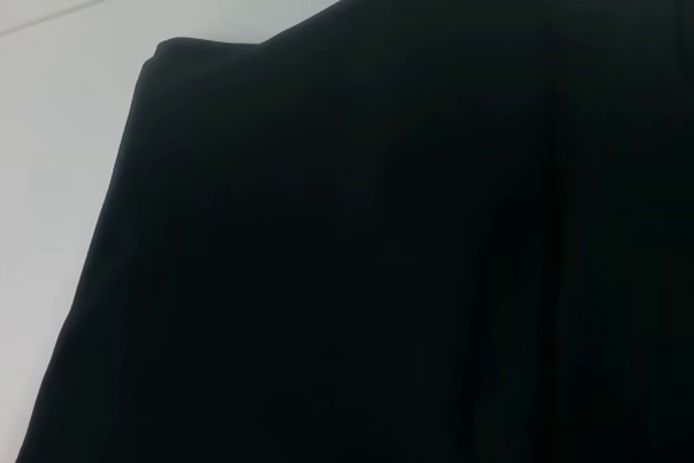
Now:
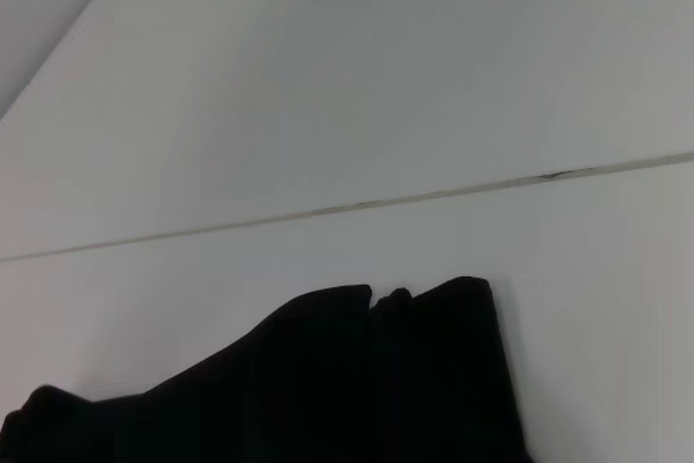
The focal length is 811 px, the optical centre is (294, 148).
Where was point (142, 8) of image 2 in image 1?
out of view
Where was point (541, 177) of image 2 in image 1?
out of view
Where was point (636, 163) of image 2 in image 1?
out of view
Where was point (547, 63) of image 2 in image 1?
out of view
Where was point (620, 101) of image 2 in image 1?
out of view
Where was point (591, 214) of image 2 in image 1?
out of view
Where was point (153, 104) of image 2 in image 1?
out of view
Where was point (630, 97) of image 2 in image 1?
out of view
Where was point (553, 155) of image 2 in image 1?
out of view
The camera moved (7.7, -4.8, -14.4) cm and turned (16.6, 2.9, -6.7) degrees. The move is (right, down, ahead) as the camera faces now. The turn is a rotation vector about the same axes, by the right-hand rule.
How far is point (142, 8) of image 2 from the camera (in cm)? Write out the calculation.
Same point in image 1: out of view, so can't triangulate
Estimated depth ≈ 94.8 cm
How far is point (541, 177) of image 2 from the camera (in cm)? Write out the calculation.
Same point in image 1: out of view, so can't triangulate
Estimated depth ≈ 40.0 cm
